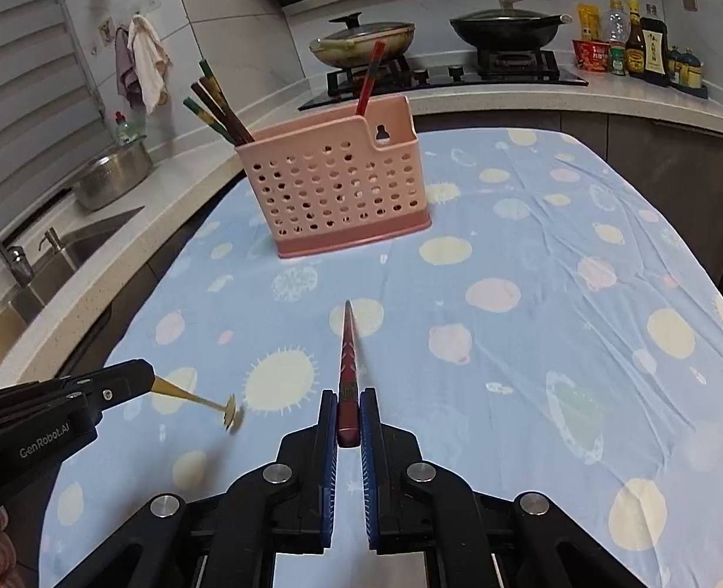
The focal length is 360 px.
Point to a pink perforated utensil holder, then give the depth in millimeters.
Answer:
(339, 185), 375 millimeters

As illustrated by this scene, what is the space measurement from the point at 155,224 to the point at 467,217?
0.464 m

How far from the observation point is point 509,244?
35.5 cm

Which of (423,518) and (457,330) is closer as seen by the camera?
(423,518)

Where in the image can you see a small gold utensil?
(198,400)

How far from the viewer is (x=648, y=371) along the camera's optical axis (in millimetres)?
208

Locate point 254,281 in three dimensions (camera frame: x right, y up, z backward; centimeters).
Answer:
(-12.1, 1.4, -40.1)

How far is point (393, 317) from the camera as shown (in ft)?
1.029

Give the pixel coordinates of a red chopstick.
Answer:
[348,356]

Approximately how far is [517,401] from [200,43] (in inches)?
40.40

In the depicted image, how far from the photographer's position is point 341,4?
103.0cm

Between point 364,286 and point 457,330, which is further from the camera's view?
point 364,286

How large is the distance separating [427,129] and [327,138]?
519 millimetres

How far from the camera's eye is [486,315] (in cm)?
29.0

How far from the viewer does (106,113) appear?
881 millimetres

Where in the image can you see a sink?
[48,259]

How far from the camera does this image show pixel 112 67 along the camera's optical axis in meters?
0.769

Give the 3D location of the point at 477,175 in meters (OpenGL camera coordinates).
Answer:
(0.168, 0.172, -0.489)

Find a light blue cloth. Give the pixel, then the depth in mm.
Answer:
[554, 294], 290 mm

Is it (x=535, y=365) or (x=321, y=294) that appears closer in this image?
(x=535, y=365)

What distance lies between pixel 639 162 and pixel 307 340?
871mm

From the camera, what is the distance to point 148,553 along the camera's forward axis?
0.047m
